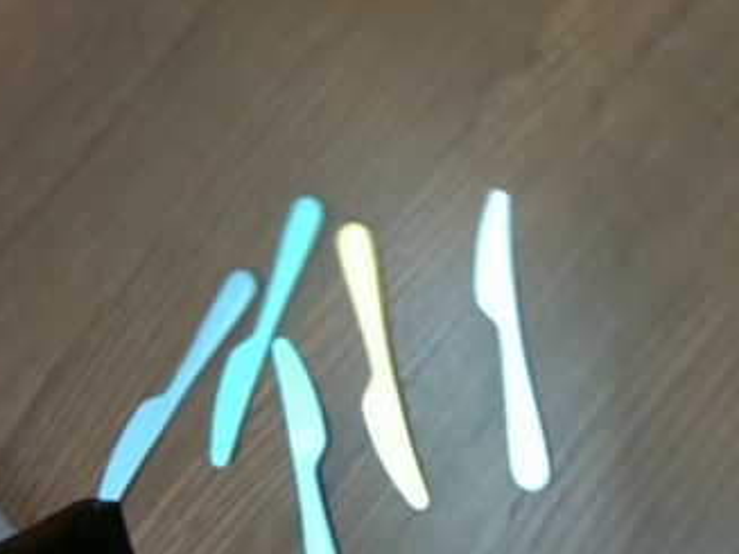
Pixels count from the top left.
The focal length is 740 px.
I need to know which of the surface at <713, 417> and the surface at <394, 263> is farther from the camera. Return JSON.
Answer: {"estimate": "surface at <394, 263>"}
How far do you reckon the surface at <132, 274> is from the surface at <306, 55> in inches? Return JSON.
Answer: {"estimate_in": 7.3}
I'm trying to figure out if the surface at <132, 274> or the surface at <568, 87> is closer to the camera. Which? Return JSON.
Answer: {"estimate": "surface at <568, 87>"}
